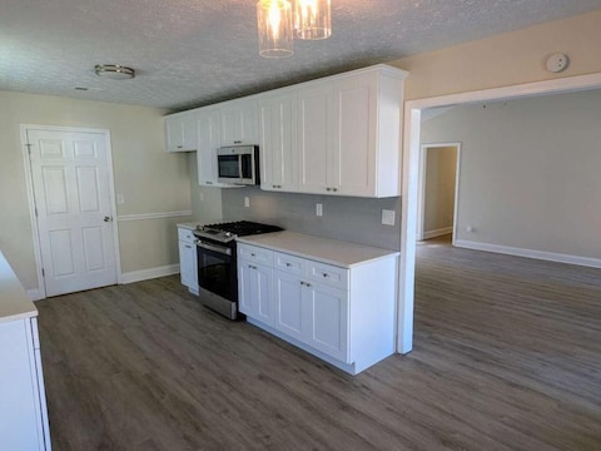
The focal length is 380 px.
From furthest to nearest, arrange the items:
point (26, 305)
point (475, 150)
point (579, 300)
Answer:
point (475, 150), point (579, 300), point (26, 305)

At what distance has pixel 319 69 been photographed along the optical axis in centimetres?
333

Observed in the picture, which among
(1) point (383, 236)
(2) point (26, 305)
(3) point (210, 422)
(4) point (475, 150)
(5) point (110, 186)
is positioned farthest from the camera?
(4) point (475, 150)

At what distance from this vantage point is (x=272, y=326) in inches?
142

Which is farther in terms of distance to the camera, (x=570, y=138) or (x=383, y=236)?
(x=570, y=138)

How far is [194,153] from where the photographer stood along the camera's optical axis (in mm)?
5788

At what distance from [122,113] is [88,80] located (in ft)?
4.51

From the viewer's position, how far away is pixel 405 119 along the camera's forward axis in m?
3.02

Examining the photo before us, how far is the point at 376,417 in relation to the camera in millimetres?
2460

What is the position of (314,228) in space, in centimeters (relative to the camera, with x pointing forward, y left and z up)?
(399, -16, -3)

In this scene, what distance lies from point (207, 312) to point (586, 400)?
11.6ft

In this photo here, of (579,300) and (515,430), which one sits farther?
(579,300)

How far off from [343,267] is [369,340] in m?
0.69

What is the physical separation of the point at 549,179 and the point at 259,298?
546 cm

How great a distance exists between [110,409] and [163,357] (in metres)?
0.70

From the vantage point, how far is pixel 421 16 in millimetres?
2185

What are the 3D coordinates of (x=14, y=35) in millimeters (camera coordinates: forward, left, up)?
(2599, 1861, 1240)

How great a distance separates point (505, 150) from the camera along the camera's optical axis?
6773 millimetres

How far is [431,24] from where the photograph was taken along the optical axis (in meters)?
2.30

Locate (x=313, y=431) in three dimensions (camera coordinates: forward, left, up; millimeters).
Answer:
(2364, -87, -1281)

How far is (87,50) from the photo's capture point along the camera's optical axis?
2900mm

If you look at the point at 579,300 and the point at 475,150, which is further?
the point at 475,150

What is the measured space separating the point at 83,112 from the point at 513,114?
6758mm
